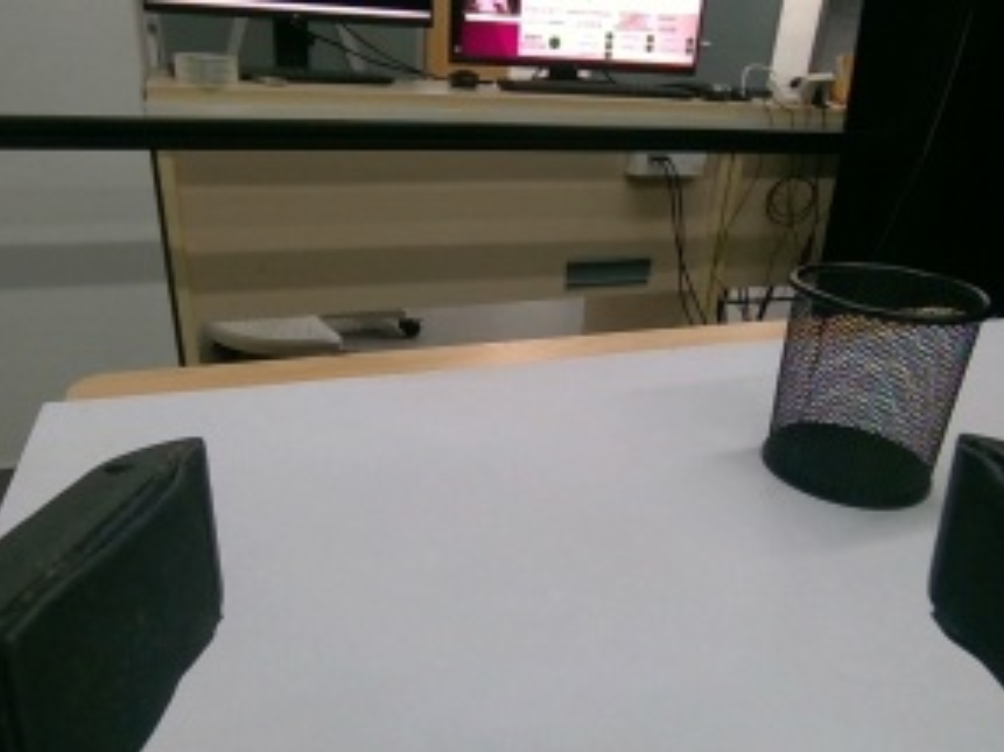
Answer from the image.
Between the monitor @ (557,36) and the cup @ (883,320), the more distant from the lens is the monitor.
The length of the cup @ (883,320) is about 12.4cm.
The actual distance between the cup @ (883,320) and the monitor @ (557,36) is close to 165.7cm.
